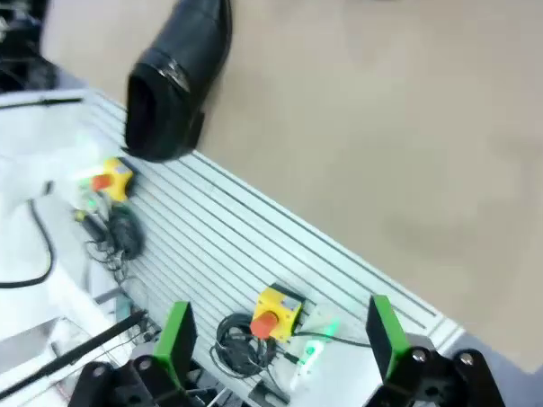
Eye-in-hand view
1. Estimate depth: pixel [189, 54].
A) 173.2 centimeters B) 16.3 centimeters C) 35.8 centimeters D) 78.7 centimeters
C
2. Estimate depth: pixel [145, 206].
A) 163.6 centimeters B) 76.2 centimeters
B
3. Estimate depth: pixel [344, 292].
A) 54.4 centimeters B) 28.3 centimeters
A
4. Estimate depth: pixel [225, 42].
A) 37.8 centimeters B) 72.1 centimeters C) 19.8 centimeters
A
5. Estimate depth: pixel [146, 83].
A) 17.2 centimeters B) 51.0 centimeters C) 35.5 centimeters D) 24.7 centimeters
C
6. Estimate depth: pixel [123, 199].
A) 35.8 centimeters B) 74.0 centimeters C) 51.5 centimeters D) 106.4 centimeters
B
